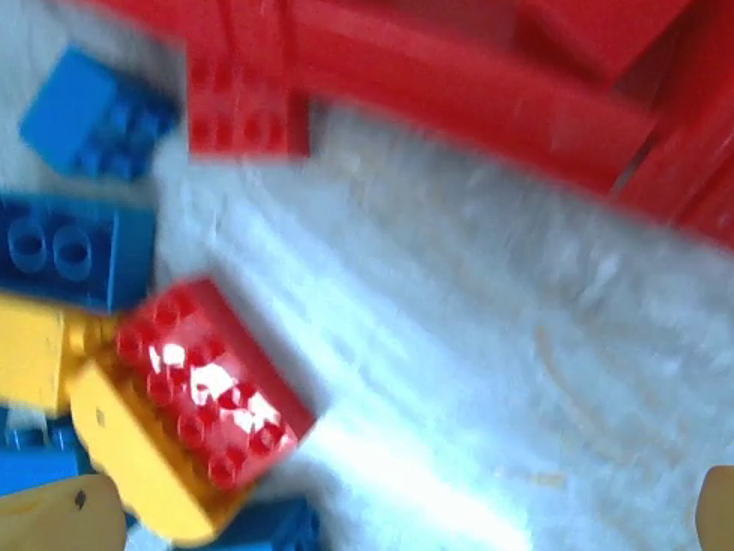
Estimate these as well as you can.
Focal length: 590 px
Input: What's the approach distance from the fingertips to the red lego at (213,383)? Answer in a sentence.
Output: Moving straight along its axis, the tool tip reaches the level of the red lego at (213,383) after 8.0 cm.
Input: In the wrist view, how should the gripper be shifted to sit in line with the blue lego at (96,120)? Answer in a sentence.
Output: Lining up the fingers on the blue lego at (96,120) means moving them 8.8 cm to the left and 4.2 cm up.
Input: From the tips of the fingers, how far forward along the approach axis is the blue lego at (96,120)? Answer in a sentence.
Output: The fingertips would come level with the blue lego at (96,120) after a forward move of 9.9 cm.
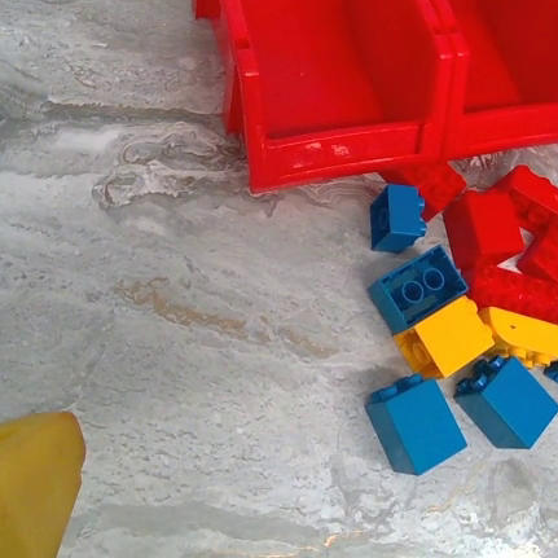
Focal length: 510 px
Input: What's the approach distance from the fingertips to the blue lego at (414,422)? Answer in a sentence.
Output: Moving straight along its axis, the tool tip reaches the level of the blue lego at (414,422) after 12.3 cm.
